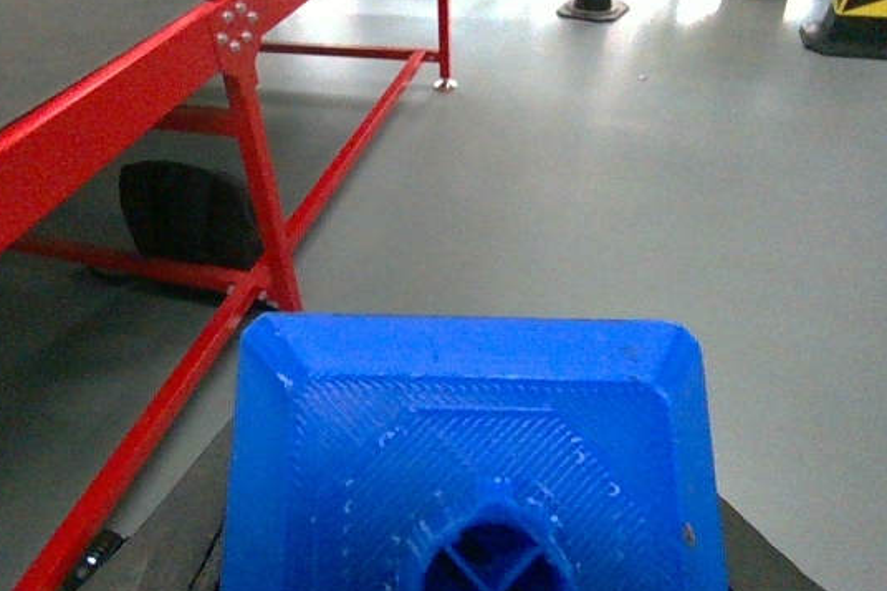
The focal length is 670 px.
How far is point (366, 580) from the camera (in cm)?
6.2
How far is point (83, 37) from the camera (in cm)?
96.6
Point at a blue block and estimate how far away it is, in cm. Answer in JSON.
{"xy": [441, 469], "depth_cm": 6.2}
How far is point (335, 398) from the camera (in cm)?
6.2
